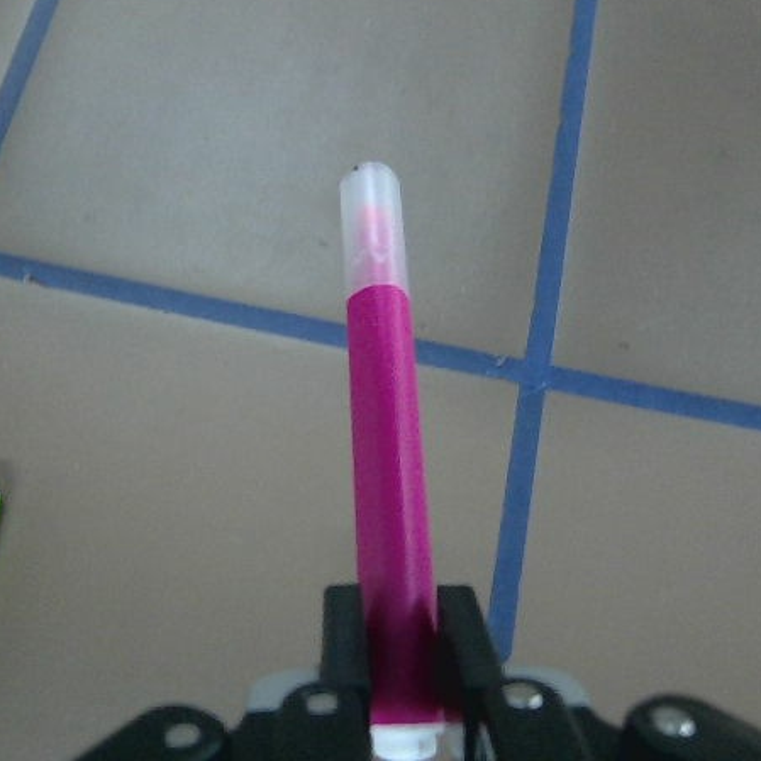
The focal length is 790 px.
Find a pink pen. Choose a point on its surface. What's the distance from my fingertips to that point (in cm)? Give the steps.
Where the fingertips would meet: at (398, 638), depth ~ 16.0 cm
Pink pen: at (395, 573), depth ~ 14.7 cm
Forward = object depth - fingertip depth = 14.7 - 16.0 = -1.3 cm
Right of the fingertips ~ -0.2 cm
Down from the fingertips ~ -1.7 cm
Total distance = sqrt(forward**2 + right**2 + down**2) = sqrt((-1.3)**2 + (-0.2)**2 + (-1.7)**2) = 2.1 cm
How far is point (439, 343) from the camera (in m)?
0.310
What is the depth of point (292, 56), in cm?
35.1
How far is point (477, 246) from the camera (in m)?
0.323
